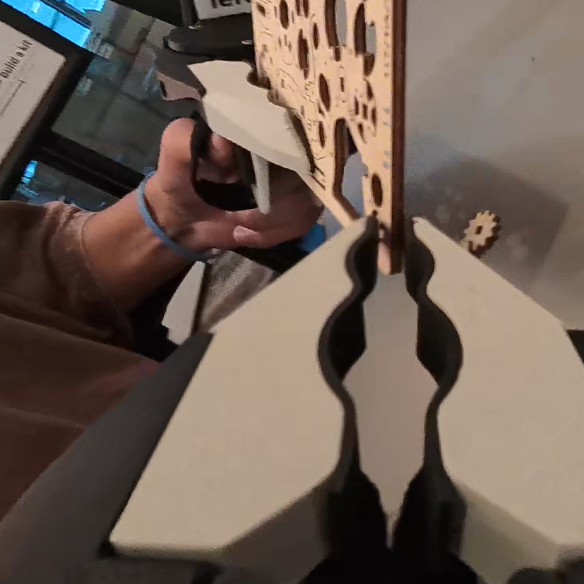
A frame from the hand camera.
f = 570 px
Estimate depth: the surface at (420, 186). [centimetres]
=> about 31.1 centimetres
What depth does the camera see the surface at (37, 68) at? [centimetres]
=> about 71.6 centimetres
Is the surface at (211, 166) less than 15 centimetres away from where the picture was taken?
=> no
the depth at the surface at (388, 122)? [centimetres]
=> about 13.2 centimetres
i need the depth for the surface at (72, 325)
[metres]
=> about 0.467 metres
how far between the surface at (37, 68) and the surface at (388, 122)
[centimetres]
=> about 69.3 centimetres
